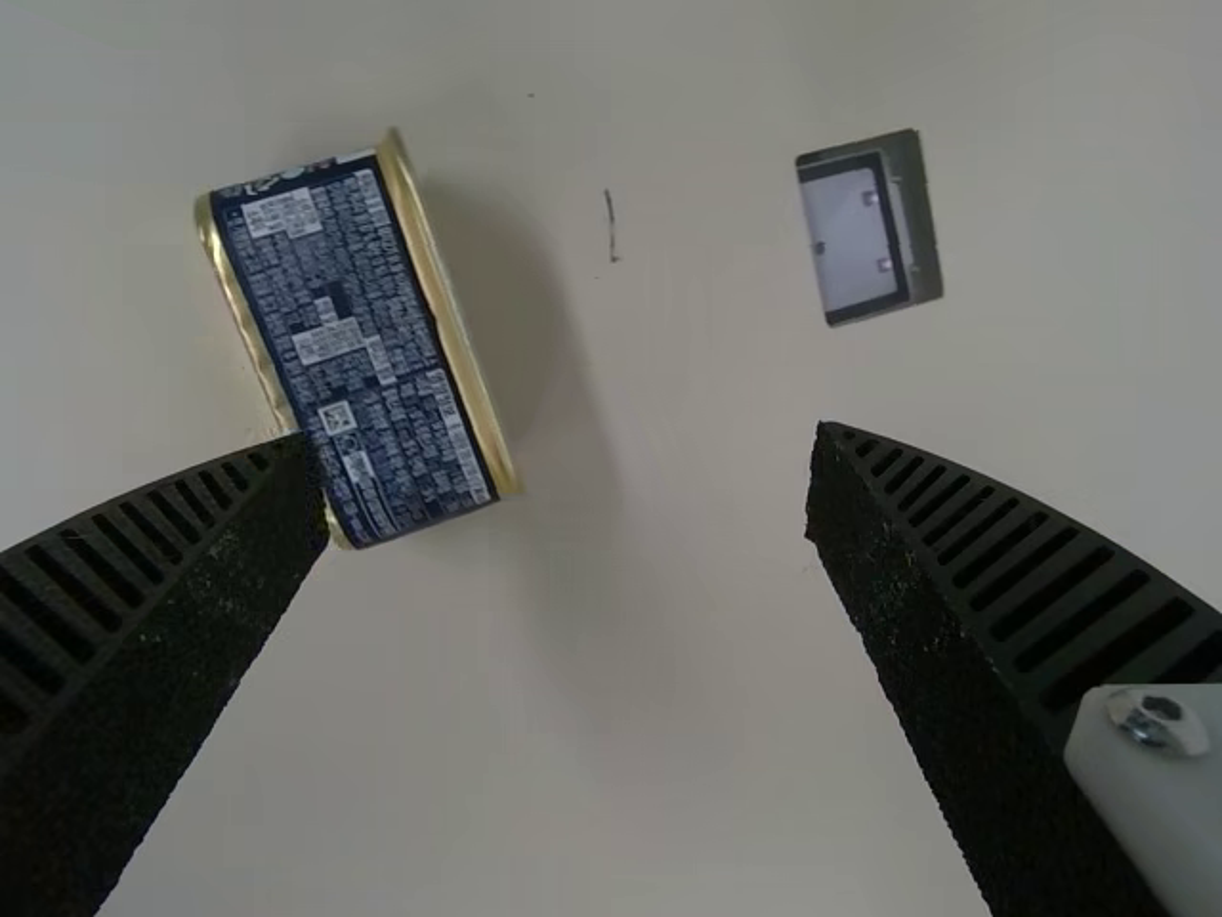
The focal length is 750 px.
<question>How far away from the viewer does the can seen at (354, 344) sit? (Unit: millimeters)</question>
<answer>177mm.</answer>
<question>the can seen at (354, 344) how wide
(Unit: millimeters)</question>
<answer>About 49mm, judging by the image.</answer>
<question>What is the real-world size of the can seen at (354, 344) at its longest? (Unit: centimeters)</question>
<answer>9.1cm or so.</answer>
